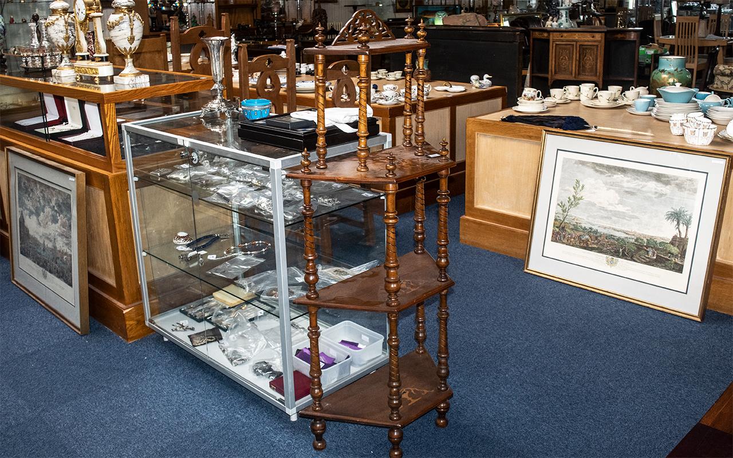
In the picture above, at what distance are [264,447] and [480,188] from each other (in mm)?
2406

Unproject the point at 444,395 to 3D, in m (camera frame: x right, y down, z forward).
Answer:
(0.29, 0.62, 2.57)

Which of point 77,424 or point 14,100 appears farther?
point 14,100

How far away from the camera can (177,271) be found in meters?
3.23

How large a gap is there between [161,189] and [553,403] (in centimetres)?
194

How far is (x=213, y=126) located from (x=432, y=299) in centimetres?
157

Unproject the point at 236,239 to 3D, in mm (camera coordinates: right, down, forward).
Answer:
(-551, 43, 2938)

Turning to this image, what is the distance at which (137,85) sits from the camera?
10.9ft

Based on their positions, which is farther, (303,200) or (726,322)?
(726,322)

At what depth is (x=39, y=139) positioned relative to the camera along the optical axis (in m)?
3.77

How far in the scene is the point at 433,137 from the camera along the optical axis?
521 centimetres

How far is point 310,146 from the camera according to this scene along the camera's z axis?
250cm

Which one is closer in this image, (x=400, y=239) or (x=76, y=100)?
(x=76, y=100)

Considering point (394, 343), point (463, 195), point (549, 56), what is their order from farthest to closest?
point (549, 56)
point (463, 195)
point (394, 343)

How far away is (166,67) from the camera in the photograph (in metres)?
5.87

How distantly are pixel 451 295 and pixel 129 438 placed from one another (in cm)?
187

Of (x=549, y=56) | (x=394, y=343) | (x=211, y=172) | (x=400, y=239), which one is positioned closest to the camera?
(x=394, y=343)

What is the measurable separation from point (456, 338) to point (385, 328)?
0.46 metres

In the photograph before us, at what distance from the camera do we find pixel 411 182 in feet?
17.2

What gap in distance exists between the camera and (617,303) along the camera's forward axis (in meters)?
3.65

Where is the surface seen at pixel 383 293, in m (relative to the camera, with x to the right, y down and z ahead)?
(0.06, 0.22, 2.36)

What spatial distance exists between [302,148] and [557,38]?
6.39 m

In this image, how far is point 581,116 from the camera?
14.1ft
